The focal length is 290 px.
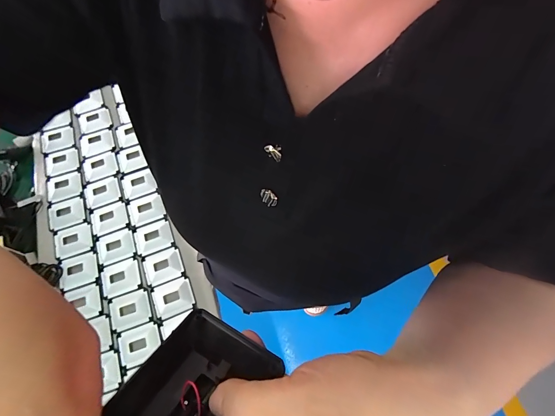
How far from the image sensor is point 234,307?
585 mm

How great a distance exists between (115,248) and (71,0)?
1.773ft

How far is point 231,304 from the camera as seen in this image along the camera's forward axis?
0.586 metres

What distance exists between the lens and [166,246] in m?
0.630

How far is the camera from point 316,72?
164 millimetres

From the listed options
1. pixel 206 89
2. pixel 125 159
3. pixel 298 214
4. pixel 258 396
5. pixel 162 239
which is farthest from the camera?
pixel 125 159

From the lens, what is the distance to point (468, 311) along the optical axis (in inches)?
7.32

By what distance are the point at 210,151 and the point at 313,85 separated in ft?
0.277

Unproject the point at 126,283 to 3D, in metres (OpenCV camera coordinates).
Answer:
(-0.307, 0.153, 0.596)

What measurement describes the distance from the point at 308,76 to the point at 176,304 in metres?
0.539

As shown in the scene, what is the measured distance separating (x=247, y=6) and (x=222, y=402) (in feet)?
0.604

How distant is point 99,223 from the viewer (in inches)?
25.62

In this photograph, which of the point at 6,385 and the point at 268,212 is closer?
the point at 6,385

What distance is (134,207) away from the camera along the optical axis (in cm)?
66.4

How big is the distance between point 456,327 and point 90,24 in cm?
29.5

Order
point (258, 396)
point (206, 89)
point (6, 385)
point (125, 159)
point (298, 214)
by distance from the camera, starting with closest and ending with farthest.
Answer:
point (6, 385) < point (258, 396) < point (206, 89) < point (298, 214) < point (125, 159)

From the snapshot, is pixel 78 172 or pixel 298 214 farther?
pixel 78 172

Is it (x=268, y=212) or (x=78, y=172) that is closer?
(x=268, y=212)

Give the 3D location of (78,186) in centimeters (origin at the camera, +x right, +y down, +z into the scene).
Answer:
(-47.1, -5.0, 69.3)

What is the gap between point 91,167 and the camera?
699 millimetres

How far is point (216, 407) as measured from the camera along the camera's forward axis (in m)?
0.140

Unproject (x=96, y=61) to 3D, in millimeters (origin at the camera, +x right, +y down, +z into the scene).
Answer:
(-132, -107, 214)

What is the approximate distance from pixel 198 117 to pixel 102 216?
569 mm
